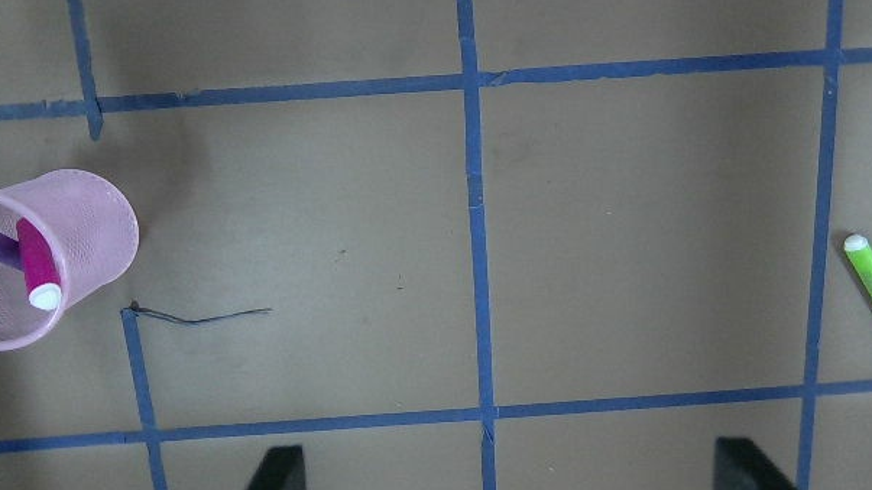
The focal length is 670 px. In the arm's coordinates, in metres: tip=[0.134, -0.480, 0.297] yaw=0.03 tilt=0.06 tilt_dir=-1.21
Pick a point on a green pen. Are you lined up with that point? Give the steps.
Green pen: pixel (859, 250)
Going straight down, the gripper lands at: (465, 226)
Offset right in the image: about 0.268 m
Offset up in the image: about -0.022 m
Image right, in the arm's axes = (cos(yaw), sin(yaw)) = (cos(0.03), sin(0.03)) = (1.000, 0.030)
Image up, in the arm's axes = (-sin(yaw), cos(yaw)) = (-0.030, 1.000)
Move = offset right * image right + offset up * image up = 0.268 * (1.000, 0.030) + (-0.022) * (-0.030, 1.000) = (0.269, -0.014) m
New position = tip + move = (0.134, -0.480) + (0.269, -0.014) = (0.403, -0.494) m
Distance to move = sqrt(0.269^2 + (-0.014)^2) = 0.269 m
Lined up (within 0.02 m)? 0.269 >= 0.02, so no
